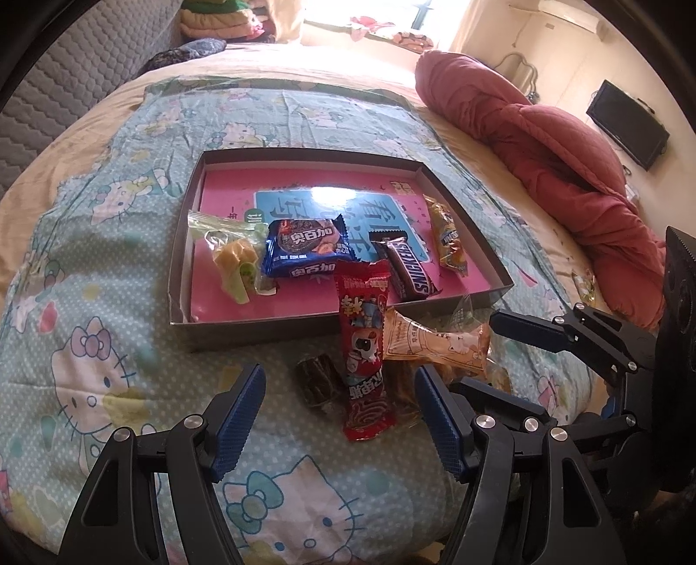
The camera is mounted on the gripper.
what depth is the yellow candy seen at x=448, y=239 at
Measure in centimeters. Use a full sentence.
From the lens, the yellow candy seen at x=448, y=239 is about 26.0 cm away.
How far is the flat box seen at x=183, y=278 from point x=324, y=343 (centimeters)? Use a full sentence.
The direct distance between the flat box seen at x=183, y=278 and point x=324, y=343 works out to 11.8 cm.
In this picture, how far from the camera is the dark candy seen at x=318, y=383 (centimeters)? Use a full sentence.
The distance from the camera to the dark candy seen at x=318, y=383 is 15.8 cm.
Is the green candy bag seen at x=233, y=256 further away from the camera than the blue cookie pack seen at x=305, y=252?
Nope
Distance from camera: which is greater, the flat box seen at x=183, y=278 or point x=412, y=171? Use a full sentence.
Of the flat box seen at x=183, y=278 and point x=412, y=171, the more remote from the camera is point x=412, y=171.
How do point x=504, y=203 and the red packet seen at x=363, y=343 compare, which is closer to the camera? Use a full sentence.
Of the red packet seen at x=363, y=343 and point x=504, y=203, the one nearer the lens is the red packet seen at x=363, y=343.
